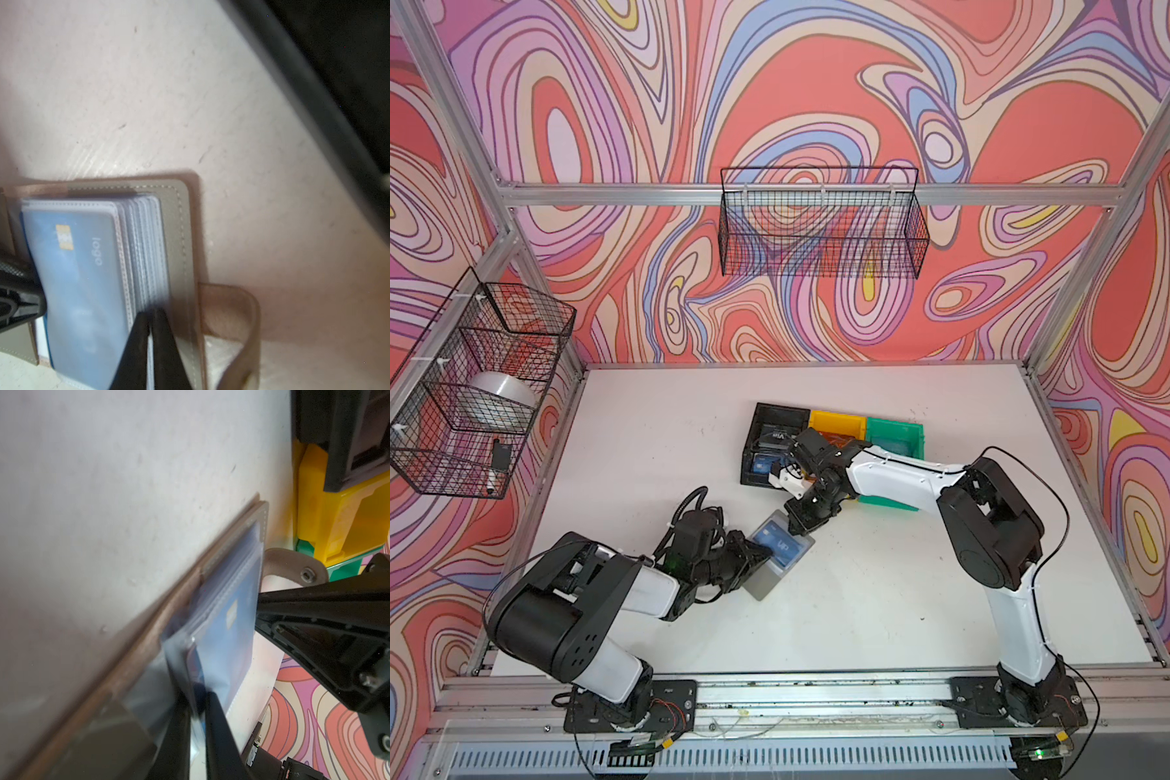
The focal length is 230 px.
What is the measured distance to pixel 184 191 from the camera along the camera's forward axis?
0.273ft

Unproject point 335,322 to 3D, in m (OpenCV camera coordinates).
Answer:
(0.045, 0.039, 0.085)

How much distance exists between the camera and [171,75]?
0.075 metres

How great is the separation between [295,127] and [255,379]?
0.088 meters

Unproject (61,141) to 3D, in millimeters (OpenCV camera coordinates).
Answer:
(-59, -22, 90)

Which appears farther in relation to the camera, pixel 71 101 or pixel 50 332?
pixel 50 332

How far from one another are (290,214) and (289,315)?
0.116 ft

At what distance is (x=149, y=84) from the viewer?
7.7 centimetres

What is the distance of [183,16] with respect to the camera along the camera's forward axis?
7.1 centimetres

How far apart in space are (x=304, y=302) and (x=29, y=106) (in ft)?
0.433

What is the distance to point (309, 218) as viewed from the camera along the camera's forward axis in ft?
0.260

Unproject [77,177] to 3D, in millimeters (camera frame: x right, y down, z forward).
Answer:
(-53, -7, 93)

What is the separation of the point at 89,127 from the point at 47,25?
0.134ft

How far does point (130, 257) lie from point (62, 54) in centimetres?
8.1

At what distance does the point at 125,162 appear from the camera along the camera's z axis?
87 mm

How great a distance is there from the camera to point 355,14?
6.2 centimetres

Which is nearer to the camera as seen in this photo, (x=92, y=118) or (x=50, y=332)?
(x=92, y=118)

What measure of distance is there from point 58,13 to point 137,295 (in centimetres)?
11.0

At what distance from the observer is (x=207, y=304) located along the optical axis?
0.093 metres

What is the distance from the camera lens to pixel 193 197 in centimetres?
8.5

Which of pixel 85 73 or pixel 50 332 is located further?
pixel 50 332
